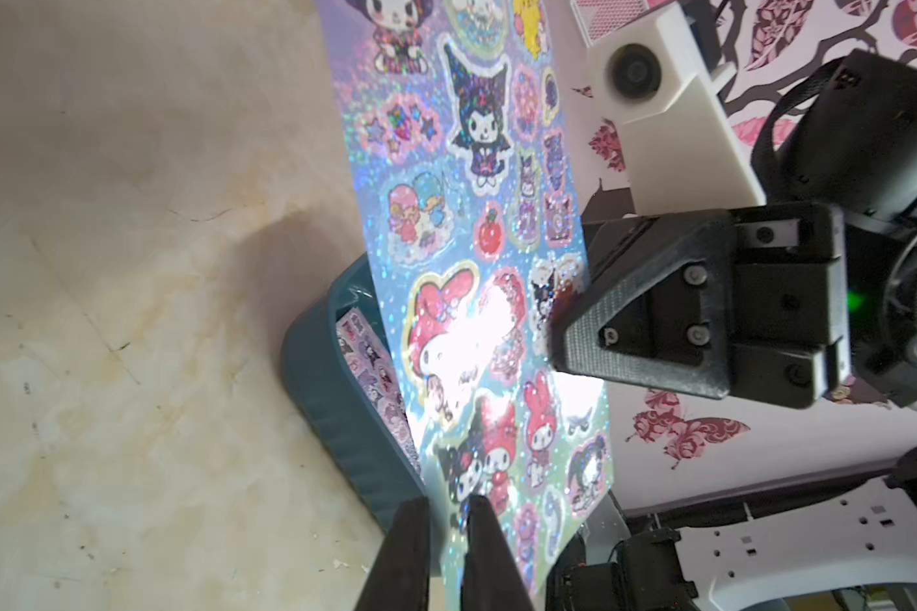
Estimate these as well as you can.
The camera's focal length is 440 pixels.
> Move the end effector until it points at the sticker sheet @ <432, 1> — how far in each direction, sideways and vertical?
0.2 cm to the left, 9.5 cm up.
> How big is the gap between the gripper tips and the dark teal storage box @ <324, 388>?
19.7 cm.
